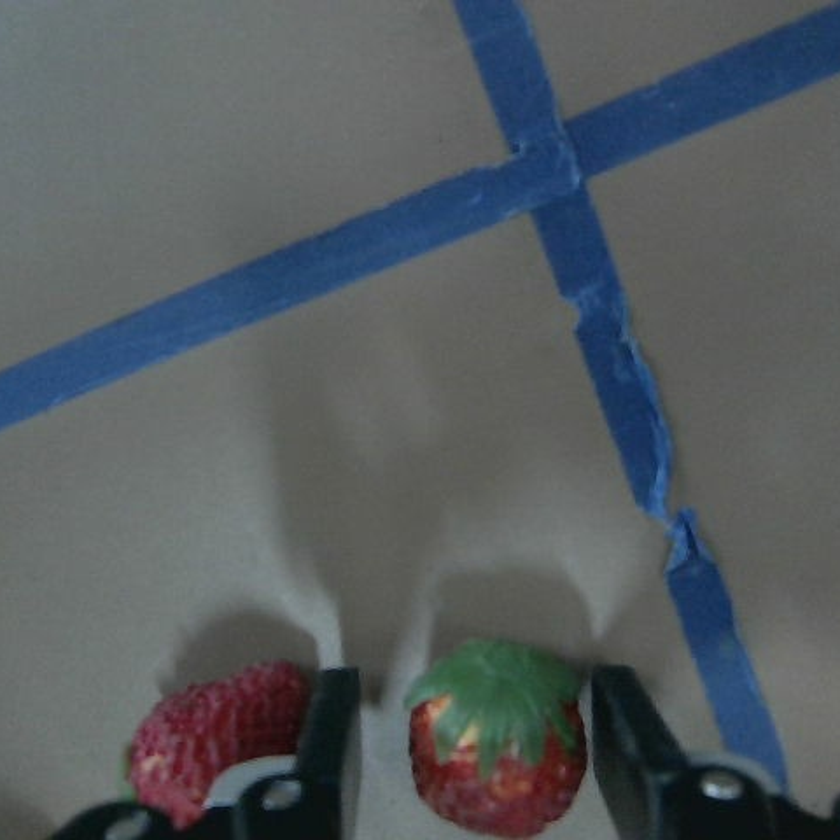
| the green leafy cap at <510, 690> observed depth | 0.138 m |
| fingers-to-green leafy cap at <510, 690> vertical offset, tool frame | up: 0.015 m |
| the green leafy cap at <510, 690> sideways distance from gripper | right: 0.004 m |
